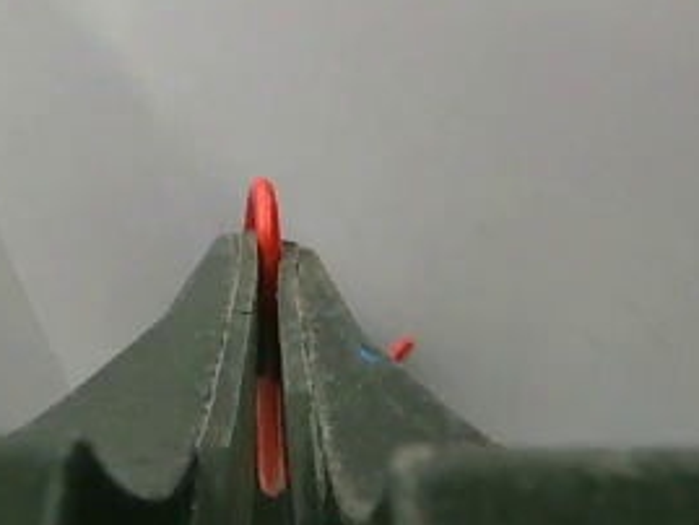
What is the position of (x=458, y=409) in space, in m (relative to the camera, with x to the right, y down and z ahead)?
(0.092, 0.123, 0.902)

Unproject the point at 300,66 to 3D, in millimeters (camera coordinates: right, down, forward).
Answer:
(-37, -146, 745)

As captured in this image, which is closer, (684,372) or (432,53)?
(432,53)

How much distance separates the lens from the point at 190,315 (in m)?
0.110

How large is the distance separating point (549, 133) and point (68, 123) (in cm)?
40.1

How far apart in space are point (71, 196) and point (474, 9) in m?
0.414

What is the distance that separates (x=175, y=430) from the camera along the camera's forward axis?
81 mm

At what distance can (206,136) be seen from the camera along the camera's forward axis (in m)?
0.815

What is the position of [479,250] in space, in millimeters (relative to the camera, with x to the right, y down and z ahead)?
(99, -11, 803)

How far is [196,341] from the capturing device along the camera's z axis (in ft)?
0.336

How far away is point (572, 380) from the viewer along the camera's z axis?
0.852 meters

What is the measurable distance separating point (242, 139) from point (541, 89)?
0.240m

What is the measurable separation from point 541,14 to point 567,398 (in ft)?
1.107

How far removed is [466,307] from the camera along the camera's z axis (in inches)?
33.00

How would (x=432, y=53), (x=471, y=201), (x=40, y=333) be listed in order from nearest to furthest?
(x=432, y=53)
(x=471, y=201)
(x=40, y=333)

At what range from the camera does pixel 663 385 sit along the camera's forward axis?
2.730 ft

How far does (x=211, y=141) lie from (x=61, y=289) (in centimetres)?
26.1

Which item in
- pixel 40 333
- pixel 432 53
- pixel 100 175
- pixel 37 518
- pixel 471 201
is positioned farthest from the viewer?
pixel 40 333

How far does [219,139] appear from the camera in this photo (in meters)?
0.813

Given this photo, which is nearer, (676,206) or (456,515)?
(456,515)

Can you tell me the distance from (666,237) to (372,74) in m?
0.243

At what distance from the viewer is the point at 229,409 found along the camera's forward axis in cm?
9.0
